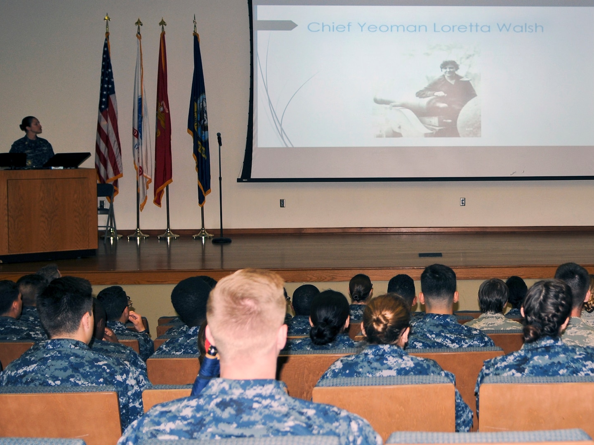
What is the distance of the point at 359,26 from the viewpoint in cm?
786

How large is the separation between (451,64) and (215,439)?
735 centimetres

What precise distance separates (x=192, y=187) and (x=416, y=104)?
9.91ft

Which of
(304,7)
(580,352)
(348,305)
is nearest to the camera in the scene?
(580,352)

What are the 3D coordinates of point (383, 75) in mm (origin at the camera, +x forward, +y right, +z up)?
(7910, 1063, 1814)

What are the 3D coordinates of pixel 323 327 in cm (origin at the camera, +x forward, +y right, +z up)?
(258, 11, -42)

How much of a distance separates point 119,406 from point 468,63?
23.1 feet

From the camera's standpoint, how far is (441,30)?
781cm

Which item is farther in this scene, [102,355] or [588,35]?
[588,35]

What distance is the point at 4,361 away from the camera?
2839 mm

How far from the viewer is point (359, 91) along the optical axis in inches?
313

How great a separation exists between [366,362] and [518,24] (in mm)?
6847

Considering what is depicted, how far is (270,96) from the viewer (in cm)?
797

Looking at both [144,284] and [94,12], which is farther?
[94,12]

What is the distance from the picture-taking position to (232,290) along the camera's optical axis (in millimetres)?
1318

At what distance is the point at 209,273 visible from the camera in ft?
16.9

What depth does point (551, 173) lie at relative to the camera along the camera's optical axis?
798 centimetres

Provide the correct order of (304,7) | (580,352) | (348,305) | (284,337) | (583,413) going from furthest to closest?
1. (304,7)
2. (348,305)
3. (580,352)
4. (583,413)
5. (284,337)

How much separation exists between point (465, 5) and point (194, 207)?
4.17m

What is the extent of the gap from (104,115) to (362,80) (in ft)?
10.3

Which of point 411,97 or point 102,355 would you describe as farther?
point 411,97

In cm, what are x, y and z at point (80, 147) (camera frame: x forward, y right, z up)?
(822, -277, 96)

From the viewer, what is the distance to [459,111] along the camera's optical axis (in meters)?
7.91
